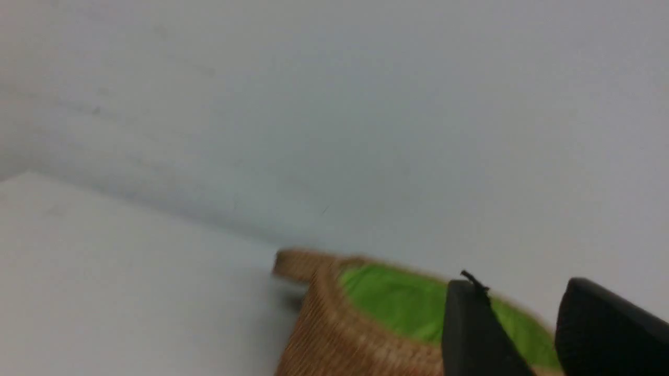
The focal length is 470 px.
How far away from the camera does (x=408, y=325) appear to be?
0.497 meters

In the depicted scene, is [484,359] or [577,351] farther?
[577,351]

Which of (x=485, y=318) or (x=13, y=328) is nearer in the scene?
(x=485, y=318)

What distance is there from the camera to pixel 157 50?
632 mm

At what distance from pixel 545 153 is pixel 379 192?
0.832 ft

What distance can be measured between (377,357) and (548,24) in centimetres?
52.3

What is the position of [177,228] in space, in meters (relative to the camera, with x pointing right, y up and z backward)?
(-0.229, -0.050, -0.682)

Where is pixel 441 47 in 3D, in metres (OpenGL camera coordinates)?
(0.142, 0.199, -0.640)

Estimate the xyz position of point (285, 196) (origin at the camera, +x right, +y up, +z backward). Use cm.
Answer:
(-7.8, -0.3, -71.3)

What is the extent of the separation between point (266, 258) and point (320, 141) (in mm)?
186

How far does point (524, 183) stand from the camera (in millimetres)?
722

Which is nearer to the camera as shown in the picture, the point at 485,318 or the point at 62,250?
the point at 485,318

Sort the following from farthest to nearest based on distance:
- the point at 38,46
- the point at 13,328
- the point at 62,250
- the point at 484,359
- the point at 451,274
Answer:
the point at 451,274 > the point at 38,46 > the point at 62,250 > the point at 13,328 > the point at 484,359

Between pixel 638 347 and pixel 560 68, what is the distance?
655 millimetres

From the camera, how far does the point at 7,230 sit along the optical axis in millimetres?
525

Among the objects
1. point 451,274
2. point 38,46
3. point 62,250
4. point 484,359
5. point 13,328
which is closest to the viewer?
point 484,359

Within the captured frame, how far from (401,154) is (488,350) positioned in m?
0.625

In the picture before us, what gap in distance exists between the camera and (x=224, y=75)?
0.646m

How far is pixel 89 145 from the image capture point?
677 mm

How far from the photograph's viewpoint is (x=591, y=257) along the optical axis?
0.776 metres

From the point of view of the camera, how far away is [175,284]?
1.752 ft

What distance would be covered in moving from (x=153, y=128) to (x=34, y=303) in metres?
0.311

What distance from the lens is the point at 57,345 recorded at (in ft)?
1.267
